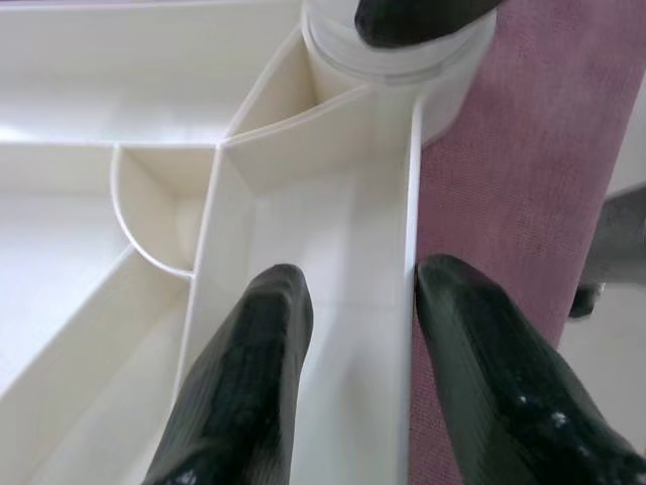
depth of the spot at pixel <497, 263>
Answer: 6.1in
distance from camera to the spot at pixel <76, 422>?
Answer: 6.0in
Need the closer of the spot at pixel <280, 131> and the spot at pixel <173, 108> to the camera.
Answer: the spot at pixel <280, 131>
distance the spot at pixel <253, 200> and the spot at pixel <173, 108>
Answer: 3.1in
closest to cam between the spot at pixel <31, 374> and the spot at pixel <516, 85>?
Answer: the spot at pixel <31, 374>
